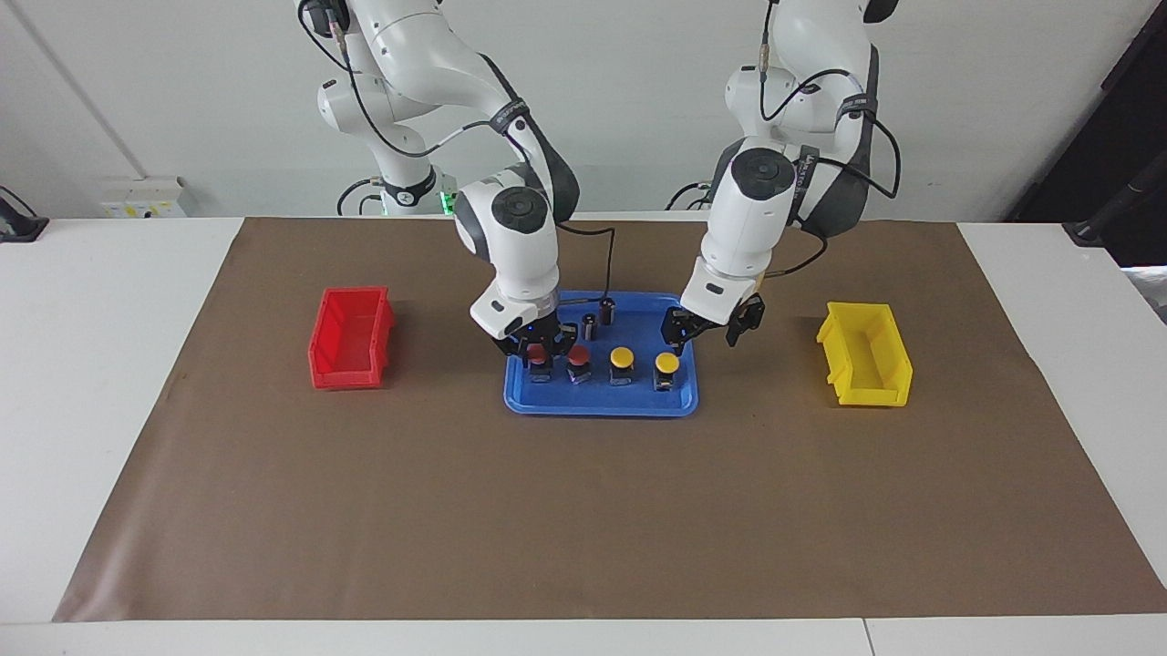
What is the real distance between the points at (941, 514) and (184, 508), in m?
1.177
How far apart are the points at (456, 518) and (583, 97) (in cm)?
130.3
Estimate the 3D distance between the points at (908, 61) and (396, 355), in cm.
164.4
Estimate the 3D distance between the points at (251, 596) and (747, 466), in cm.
76.6
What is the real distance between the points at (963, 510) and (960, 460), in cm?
8.8
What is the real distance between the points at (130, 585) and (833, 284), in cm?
128.7
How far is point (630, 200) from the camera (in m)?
2.033
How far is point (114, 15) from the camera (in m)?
1.433
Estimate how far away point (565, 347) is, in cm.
90.5
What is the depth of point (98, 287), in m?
1.105
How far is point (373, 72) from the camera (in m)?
1.005
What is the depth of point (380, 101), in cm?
108.8
